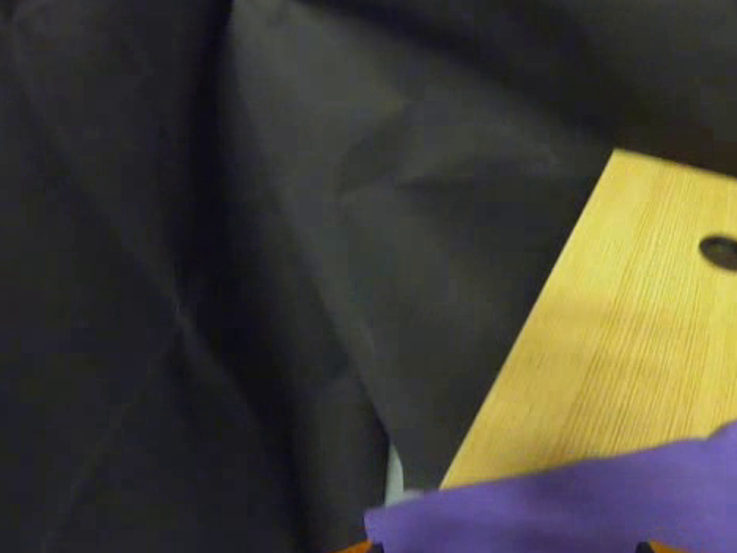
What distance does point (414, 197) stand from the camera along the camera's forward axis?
67.1 cm

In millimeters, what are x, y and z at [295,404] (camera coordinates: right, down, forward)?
(-119, 218, 755)

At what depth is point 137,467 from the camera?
20.21 inches

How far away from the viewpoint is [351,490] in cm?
76.8

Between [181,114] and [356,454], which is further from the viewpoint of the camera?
[356,454]

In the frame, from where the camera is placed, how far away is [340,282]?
74.8 cm

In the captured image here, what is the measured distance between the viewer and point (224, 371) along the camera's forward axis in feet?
2.223

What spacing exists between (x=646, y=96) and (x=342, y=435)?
0.694 metres

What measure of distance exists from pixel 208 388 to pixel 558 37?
24.58 inches

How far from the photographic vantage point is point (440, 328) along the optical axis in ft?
2.406

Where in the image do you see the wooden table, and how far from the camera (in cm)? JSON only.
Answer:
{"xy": [657, 325], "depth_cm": 35.4}

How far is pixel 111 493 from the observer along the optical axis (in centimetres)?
47.2

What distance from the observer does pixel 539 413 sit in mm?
322

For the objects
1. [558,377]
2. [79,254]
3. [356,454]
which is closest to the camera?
[558,377]

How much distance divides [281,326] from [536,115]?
0.484m

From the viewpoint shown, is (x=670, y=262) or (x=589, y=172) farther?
(x=589, y=172)

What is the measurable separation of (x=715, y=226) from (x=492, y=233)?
1.021 ft

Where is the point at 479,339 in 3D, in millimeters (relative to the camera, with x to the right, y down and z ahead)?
(163, 105, 724)
